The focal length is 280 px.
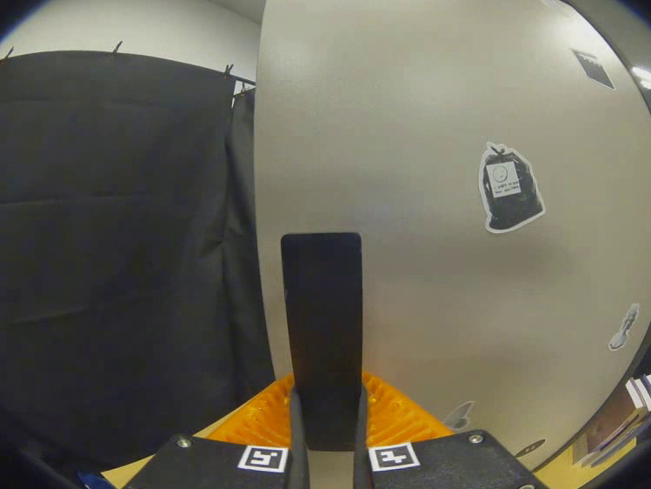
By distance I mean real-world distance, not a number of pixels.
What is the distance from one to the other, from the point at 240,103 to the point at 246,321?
1.067m

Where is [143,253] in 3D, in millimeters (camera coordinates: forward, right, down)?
(834, -621, 31)

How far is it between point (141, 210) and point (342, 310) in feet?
3.084

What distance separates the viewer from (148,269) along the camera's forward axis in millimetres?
855

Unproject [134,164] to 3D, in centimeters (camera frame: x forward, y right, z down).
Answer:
(73.4, -61.6, -29.7)

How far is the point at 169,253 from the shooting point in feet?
3.110

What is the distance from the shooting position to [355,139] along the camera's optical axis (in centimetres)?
14.0

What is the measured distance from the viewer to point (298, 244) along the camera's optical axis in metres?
0.114

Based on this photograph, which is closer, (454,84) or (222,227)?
(454,84)

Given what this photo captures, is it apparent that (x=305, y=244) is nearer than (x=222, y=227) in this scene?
Yes

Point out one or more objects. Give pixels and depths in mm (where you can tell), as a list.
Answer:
- cabinet (396,170): 138 mm
- dark curtain (92,257)

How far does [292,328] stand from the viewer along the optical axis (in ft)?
0.387

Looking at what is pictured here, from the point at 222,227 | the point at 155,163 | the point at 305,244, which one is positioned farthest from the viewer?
the point at 222,227

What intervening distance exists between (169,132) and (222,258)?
619mm

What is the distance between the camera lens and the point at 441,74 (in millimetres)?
128

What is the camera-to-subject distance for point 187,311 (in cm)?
98.6

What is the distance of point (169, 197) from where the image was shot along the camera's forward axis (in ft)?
2.993

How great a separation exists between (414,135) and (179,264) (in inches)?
42.74
